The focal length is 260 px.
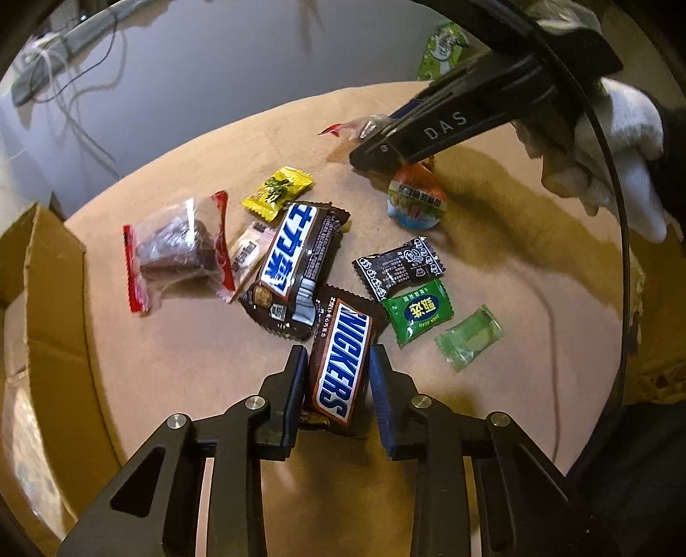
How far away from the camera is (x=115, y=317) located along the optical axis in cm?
12.5

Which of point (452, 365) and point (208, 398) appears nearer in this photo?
point (208, 398)

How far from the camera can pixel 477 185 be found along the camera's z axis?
0.655 feet

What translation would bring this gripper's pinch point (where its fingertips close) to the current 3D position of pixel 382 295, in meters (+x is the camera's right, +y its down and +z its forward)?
(0.024, -0.029, 0.014)

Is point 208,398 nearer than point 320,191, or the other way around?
point 208,398

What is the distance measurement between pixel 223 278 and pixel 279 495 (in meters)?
0.126

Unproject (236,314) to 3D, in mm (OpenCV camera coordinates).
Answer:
(-58, 17, 139)

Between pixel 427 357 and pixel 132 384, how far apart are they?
179 millimetres

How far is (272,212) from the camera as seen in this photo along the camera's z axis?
0.158 meters

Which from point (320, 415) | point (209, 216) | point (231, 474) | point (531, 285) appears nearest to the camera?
point (231, 474)

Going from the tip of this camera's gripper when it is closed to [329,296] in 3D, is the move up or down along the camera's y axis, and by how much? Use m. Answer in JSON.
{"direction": "up", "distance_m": 0.029}

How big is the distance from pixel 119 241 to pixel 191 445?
16.7cm

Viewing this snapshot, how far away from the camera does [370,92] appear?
0.783 ft

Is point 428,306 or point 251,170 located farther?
point 251,170

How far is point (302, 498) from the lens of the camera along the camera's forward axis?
0.106 metres

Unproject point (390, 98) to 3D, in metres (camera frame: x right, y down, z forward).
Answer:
(0.057, -0.209, 0.238)

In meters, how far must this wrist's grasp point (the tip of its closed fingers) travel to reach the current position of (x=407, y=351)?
0.041

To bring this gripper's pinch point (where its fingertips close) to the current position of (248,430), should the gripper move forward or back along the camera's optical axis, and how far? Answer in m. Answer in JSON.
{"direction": "back", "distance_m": 0.066}

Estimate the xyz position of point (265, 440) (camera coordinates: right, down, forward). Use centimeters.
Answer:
(-2.2, 4.5, 6.5)

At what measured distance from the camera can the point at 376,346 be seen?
4.71 inches

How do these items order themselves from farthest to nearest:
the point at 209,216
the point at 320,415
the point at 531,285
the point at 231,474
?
the point at 531,285 > the point at 209,216 > the point at 320,415 > the point at 231,474

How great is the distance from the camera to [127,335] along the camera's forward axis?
12.3 cm

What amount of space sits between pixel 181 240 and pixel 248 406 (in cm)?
9.5

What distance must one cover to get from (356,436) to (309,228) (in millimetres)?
115

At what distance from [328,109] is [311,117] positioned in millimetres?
23

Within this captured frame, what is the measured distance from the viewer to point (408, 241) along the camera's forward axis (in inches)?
6.27

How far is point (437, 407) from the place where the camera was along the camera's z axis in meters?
0.073
